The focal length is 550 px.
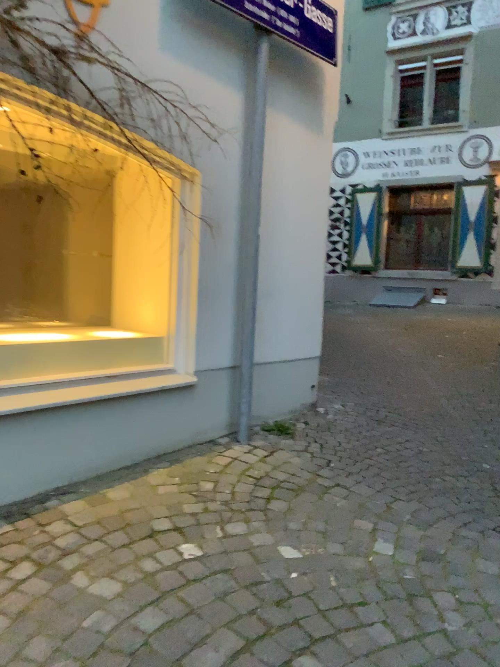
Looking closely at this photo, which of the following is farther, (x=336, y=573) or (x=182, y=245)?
(x=182, y=245)

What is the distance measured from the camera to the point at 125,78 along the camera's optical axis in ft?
7.43

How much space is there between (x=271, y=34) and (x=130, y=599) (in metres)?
2.90

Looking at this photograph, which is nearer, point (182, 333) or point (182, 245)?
point (182, 245)

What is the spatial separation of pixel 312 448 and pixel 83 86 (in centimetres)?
227

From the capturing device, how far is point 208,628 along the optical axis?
1.71 metres

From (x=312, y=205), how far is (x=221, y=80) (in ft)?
3.44

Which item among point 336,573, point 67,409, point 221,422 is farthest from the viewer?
point 221,422

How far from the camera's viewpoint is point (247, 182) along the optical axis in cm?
312

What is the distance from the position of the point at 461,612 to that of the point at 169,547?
1.07m

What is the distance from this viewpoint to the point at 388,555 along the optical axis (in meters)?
2.19

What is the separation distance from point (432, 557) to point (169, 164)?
1.99 metres

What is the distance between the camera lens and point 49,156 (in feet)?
7.54

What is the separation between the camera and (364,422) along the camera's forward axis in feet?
12.9

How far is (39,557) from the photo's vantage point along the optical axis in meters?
2.00

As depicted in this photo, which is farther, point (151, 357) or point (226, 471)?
point (151, 357)

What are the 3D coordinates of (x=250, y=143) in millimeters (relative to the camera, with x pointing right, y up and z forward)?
(6, 1029, 3107)

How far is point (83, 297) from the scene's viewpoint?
4605 mm

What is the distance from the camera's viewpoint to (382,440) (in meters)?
3.57

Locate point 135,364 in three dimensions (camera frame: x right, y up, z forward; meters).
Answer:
(-0.61, -0.21, 2.97)

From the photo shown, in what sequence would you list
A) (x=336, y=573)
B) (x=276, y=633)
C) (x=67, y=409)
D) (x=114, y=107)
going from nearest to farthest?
(x=276, y=633)
(x=336, y=573)
(x=114, y=107)
(x=67, y=409)

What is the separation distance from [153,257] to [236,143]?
2.62 ft

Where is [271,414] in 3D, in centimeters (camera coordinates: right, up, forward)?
(15, -59, 372)
